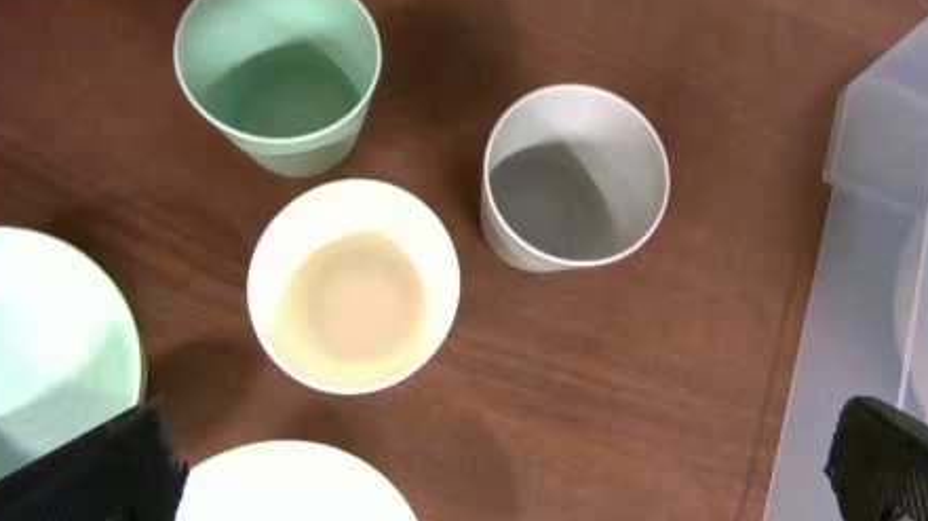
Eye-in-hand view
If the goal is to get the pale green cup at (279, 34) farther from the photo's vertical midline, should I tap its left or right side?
Right.
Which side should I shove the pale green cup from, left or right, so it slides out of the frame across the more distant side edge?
Left.
